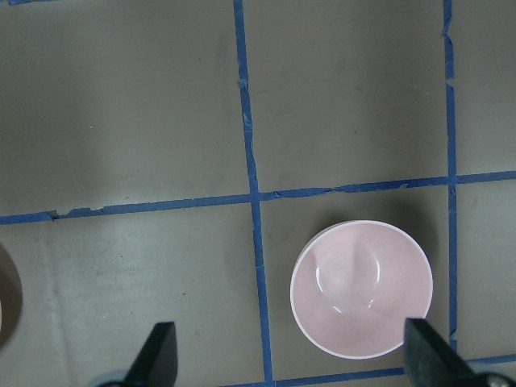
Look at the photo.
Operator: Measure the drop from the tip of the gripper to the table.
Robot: 11.1 inches
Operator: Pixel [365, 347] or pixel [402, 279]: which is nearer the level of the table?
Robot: pixel [402, 279]
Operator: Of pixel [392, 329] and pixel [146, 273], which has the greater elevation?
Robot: pixel [392, 329]
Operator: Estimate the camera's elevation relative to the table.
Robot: 16.9 inches
